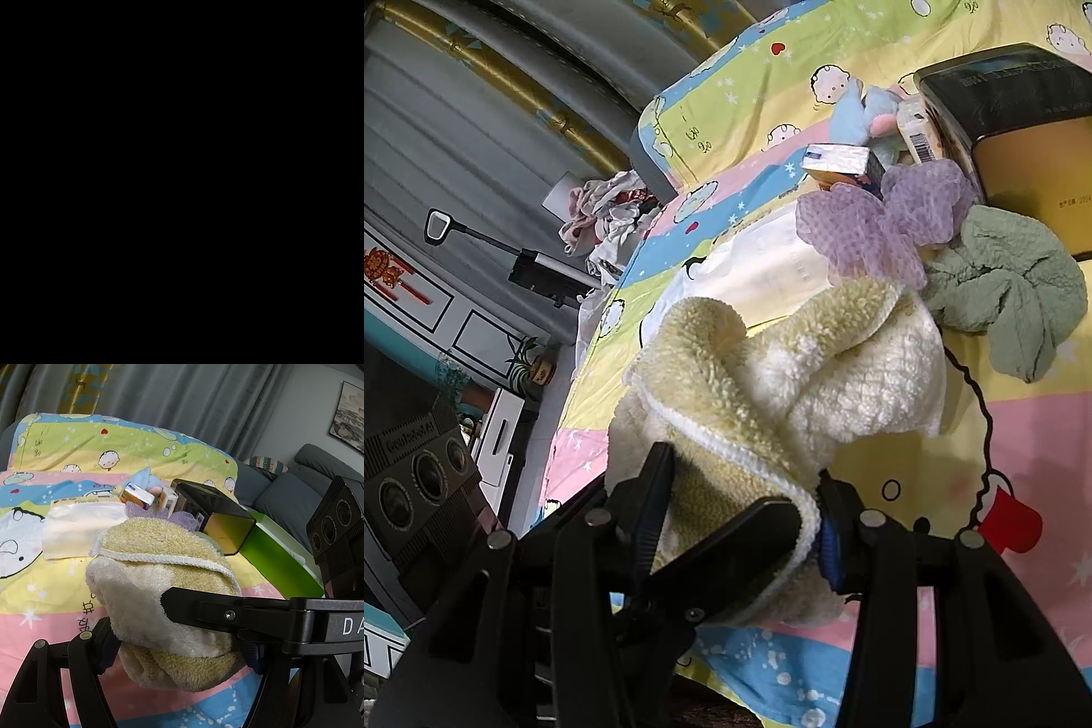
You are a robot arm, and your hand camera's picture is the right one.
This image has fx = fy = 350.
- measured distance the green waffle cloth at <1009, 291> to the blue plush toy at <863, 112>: 18.7 cm
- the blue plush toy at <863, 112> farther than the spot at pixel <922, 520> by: 7.6 cm
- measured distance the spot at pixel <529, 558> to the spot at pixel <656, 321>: 35.9 cm
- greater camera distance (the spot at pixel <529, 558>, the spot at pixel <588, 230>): the spot at pixel <588, 230>
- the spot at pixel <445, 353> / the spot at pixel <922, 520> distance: 250.7 cm
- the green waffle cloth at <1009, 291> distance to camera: 10.9 cm
